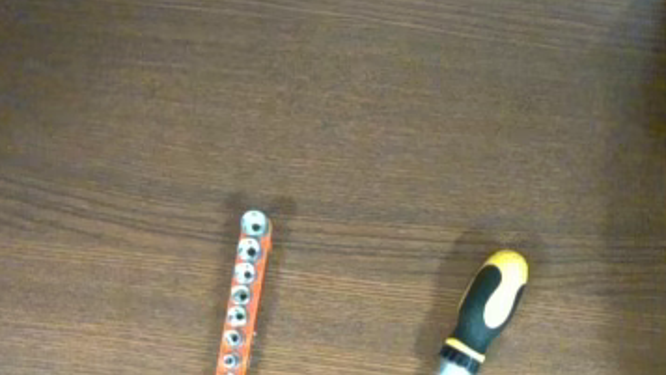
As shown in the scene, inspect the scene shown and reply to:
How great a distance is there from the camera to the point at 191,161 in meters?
0.403

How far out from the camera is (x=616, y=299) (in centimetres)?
36.0

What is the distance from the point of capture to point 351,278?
37.3 centimetres

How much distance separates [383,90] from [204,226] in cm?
14.8

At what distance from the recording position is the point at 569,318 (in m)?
0.358

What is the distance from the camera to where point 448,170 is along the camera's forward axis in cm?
39.3

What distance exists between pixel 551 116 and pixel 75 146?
0.314 m

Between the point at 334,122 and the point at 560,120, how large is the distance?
0.151m

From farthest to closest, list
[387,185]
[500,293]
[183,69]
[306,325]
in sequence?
[183,69]
[387,185]
[306,325]
[500,293]

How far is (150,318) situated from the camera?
37.1cm

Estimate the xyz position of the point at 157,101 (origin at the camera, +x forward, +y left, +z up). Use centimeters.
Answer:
(41.8, 11.5, 5.6)

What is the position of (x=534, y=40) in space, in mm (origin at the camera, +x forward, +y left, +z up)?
(421, -141, 102)

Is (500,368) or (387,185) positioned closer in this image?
(500,368)

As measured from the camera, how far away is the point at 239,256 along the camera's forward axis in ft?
1.178

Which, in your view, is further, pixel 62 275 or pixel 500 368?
pixel 62 275

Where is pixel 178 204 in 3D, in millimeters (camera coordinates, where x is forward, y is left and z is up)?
(394, 97, -11)

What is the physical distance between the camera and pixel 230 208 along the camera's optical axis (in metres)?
0.392

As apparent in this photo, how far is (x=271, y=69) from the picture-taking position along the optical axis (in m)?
0.422

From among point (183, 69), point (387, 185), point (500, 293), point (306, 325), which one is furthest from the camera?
point (183, 69)

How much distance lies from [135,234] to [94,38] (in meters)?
0.144

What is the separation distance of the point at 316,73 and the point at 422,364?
0.670ft

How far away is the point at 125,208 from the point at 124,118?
6.2 centimetres
